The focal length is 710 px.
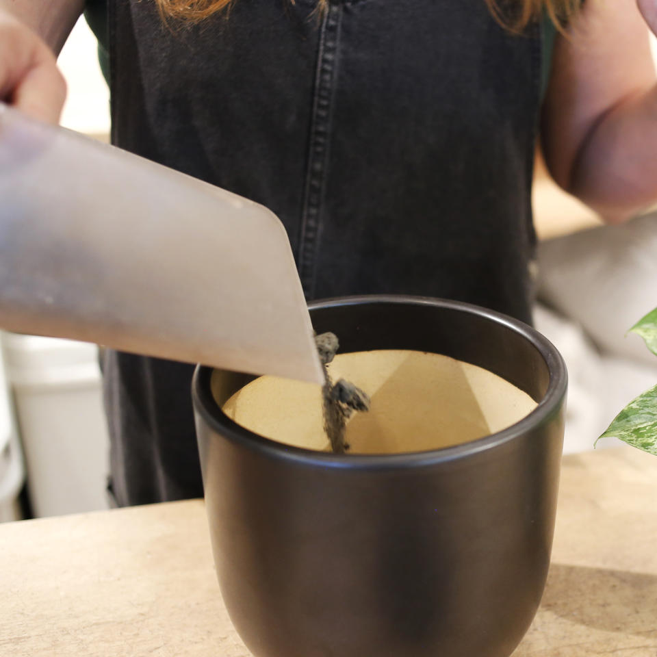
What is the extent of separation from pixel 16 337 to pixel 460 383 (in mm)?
868

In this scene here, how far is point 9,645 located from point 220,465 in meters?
0.18

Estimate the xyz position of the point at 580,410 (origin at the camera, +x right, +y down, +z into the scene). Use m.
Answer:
(0.31, 0.10, 0.86)

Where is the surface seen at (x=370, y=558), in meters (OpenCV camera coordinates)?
(0.01, 0.08, 0.24)

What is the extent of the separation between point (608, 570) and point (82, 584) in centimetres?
29

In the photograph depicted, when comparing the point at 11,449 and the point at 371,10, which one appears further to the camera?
the point at 11,449

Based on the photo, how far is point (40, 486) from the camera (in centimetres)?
113

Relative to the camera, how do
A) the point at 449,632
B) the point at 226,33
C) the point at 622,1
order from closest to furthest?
the point at 449,632, the point at 226,33, the point at 622,1

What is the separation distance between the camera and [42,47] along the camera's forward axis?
14.9 inches

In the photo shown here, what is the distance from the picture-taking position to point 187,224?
0.74ft

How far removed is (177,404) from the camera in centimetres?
60

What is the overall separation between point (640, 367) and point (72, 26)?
2.48ft

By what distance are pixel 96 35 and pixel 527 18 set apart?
0.34 m

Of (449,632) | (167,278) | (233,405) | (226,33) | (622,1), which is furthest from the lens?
(622,1)

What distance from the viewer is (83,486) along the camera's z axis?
1.15 metres

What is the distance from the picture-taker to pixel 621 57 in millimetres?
618

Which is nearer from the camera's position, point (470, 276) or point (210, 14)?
point (210, 14)

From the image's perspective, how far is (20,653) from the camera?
0.34m

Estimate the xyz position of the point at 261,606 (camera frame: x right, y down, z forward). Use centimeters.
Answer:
(-3, 11, 27)

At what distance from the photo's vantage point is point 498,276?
622 mm

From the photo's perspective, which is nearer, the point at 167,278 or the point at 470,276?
the point at 167,278

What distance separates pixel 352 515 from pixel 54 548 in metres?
0.26

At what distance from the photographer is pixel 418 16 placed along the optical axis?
0.53 meters
